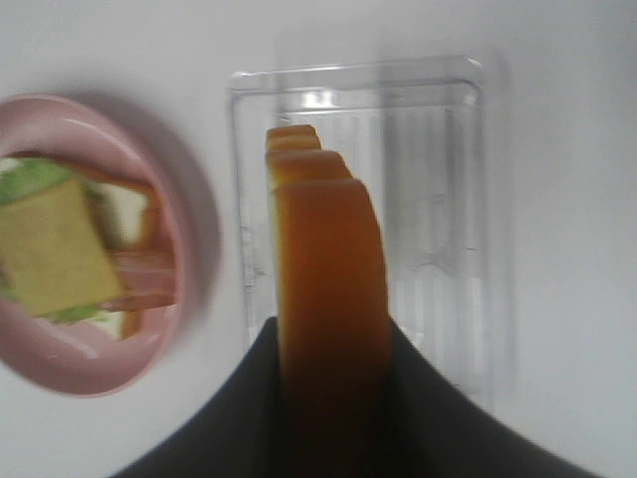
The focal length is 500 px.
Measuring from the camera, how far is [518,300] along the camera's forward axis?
29.1cm

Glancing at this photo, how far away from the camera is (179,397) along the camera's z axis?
0.363 m

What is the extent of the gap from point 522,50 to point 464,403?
0.250 metres

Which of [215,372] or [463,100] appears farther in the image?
[215,372]

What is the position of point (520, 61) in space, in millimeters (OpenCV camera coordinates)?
(112, -89, 278)

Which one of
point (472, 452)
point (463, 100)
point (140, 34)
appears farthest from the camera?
point (140, 34)

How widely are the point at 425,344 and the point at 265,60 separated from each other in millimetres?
205

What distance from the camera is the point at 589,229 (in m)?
0.277

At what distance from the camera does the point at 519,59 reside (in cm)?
27.8

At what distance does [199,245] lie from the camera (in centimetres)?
34.6

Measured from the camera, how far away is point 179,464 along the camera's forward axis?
6.4 centimetres

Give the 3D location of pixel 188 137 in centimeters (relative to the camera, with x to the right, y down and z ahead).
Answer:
(-8.8, -5.7, 33.9)

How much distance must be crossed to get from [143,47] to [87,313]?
0.185 m

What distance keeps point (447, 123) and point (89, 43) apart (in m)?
0.253

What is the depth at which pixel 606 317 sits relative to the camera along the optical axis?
0.279 metres

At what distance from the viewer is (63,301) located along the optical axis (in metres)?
0.337

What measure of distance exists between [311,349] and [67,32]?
1.183ft

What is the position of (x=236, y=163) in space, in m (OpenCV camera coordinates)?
(-0.055, -0.038, 0.331)

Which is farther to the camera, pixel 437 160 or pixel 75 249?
pixel 75 249

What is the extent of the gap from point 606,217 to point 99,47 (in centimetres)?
34.0

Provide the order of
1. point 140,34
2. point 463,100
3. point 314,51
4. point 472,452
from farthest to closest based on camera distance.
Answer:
point 140,34 → point 314,51 → point 463,100 → point 472,452

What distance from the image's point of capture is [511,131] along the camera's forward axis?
0.929 feet
